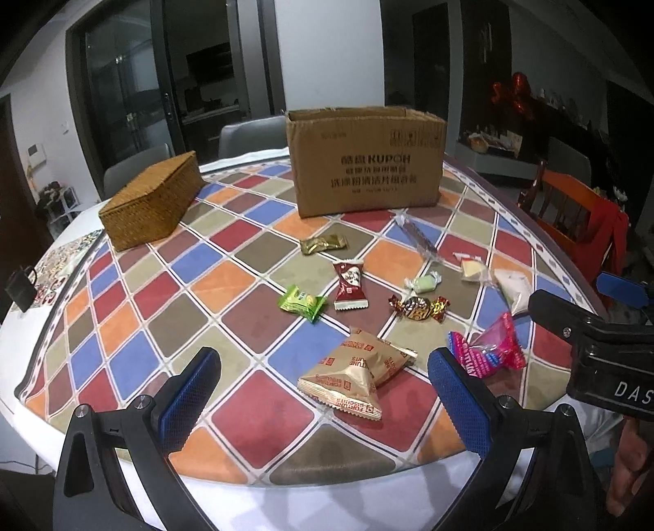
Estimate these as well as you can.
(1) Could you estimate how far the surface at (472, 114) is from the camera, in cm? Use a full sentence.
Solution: In camera coordinates, the surface at (472, 114) has a depth of 181.8 centimetres.
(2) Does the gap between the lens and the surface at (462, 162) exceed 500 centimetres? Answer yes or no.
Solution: No
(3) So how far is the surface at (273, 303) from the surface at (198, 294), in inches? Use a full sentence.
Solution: The surface at (273, 303) and the surface at (198, 294) sit about 4.1 inches from each other.
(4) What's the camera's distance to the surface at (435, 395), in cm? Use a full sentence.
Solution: The z-distance from the camera to the surface at (435, 395) is 17.8 centimetres.
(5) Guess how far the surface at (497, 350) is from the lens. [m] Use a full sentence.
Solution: The range from the camera to the surface at (497, 350) is 0.163 metres.
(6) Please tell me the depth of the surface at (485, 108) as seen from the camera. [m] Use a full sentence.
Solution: From the lens, the surface at (485, 108) is about 1.742 metres away.
